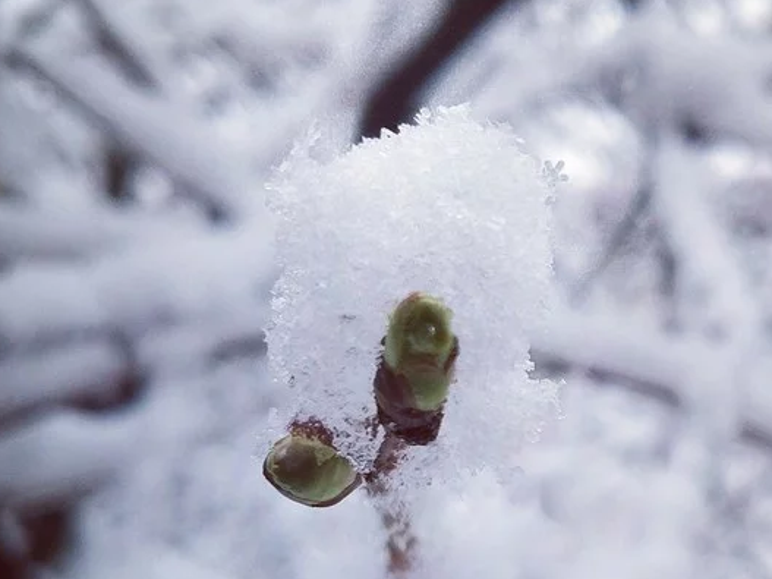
The camera is separated from point x=311, y=205 by 8.7 centimeters.
The camera is separated from the crusted snow cap by 8.4 centimeters.
The camera is separated from the plant bud @ x=416, y=368 by 7.4 centimeters.
The camera is separated from point x=325, y=408 by 8.1 centimeters.
The camera is separated from point x=491, y=299 by 8.5 centimeters.
The camera is separated from point x=318, y=189 by 8.7 centimeters.
